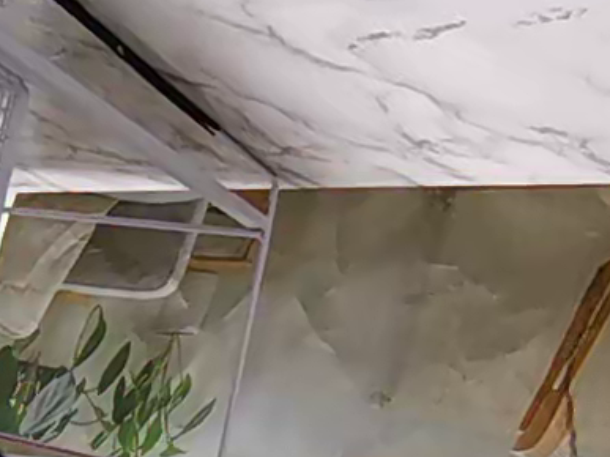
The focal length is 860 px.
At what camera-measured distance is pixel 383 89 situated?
1.178 ft

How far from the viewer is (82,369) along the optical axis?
0.90m

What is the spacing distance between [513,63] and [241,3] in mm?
97

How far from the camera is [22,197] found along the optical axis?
1.08 meters

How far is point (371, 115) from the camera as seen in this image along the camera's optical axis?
390 millimetres

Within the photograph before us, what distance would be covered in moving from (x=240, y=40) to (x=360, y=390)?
0.38 meters

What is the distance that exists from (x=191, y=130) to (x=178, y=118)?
1.7 cm

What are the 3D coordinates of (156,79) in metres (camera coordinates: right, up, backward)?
(-0.065, 0.063, -0.399)

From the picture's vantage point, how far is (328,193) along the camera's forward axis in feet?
2.62

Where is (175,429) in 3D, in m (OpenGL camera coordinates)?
(-0.118, -0.184, -0.772)

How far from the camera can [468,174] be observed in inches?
17.00

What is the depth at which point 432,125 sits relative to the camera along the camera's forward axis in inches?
15.06

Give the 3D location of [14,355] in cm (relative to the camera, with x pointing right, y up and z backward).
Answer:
(-32.6, -14.4, -96.8)

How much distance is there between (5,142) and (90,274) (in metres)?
0.63

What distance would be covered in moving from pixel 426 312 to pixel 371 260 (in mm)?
81

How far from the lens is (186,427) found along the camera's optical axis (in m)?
0.76

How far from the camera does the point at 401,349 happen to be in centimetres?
66.9
